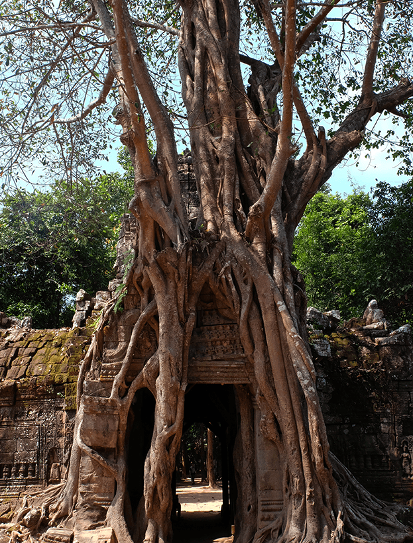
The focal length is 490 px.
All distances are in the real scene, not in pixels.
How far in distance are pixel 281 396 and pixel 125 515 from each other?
6.23ft

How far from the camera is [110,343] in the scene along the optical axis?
5324 millimetres

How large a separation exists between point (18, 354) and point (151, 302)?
256 cm

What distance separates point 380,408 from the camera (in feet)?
20.2

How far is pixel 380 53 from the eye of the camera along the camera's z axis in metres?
7.12

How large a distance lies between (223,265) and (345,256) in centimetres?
831

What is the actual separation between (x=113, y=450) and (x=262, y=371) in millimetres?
1735

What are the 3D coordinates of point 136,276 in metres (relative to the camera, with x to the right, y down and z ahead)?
(-0.75, 0.05, 5.31)

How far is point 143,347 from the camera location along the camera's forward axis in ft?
17.4

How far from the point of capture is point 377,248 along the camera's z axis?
10680 mm

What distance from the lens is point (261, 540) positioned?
457cm

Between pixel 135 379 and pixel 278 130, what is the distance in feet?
9.92

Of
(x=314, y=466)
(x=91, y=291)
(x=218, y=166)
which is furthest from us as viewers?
(x=91, y=291)

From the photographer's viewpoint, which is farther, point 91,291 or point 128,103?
point 91,291

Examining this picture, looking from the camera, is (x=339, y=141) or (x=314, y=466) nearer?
(x=314, y=466)

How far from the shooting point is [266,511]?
15.5 ft

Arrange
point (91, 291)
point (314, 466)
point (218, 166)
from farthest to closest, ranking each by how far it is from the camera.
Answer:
point (91, 291) → point (218, 166) → point (314, 466)

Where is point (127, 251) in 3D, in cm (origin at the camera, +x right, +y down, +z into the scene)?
(-102, -26, 639)

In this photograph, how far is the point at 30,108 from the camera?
208 inches

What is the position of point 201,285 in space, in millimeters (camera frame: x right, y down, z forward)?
(-56, 145, 5238)

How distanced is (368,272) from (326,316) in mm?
4528

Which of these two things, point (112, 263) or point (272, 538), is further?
point (112, 263)

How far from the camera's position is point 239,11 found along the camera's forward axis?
21.5 feet
